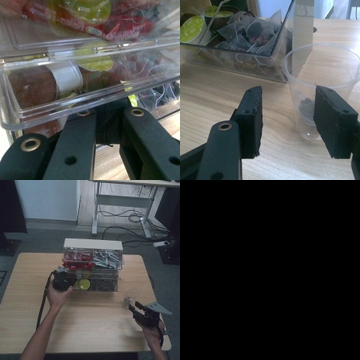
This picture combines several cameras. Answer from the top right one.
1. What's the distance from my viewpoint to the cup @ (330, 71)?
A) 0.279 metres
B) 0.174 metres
B
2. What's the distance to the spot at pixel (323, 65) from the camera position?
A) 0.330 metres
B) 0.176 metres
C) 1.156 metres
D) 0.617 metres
B
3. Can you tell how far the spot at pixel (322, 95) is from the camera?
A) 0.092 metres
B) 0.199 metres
A
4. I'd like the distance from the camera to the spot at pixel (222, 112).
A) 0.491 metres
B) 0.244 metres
B
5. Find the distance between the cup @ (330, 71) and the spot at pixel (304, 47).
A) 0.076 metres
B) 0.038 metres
B
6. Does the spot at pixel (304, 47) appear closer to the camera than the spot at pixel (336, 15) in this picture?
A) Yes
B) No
A
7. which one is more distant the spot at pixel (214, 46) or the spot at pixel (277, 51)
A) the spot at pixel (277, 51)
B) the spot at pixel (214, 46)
B
